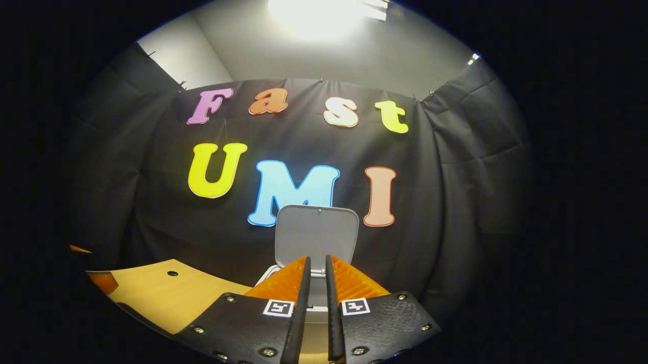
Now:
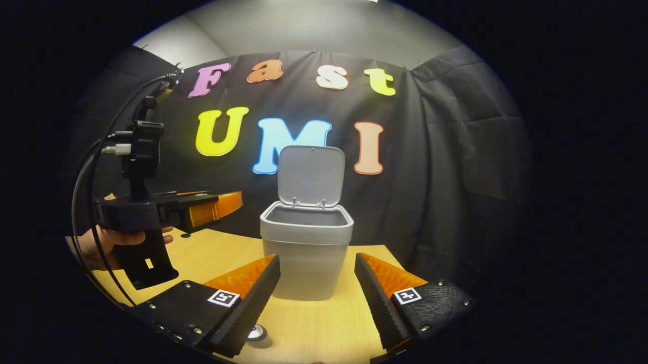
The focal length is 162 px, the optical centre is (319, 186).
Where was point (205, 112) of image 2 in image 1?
[201, 145]
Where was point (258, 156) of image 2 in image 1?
[255, 204]
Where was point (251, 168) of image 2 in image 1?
[247, 218]
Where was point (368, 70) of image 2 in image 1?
[378, 102]
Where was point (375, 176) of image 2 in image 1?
[385, 228]
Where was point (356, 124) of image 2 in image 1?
[367, 170]
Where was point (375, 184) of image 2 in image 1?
[386, 236]
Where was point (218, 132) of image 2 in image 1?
[212, 170]
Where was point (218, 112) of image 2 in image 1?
[215, 147]
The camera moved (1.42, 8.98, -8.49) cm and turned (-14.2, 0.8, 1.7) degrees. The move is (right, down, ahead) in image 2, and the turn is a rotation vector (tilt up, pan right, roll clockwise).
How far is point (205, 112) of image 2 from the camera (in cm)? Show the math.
Same point in image 1: (201, 145)
Lens distortion: too large to triangulate
Estimated depth ≈ 62.2 cm
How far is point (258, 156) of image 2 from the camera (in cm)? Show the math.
Same point in image 1: (255, 204)
Lens distortion: too large to triangulate
Estimated depth ≈ 68.5 cm
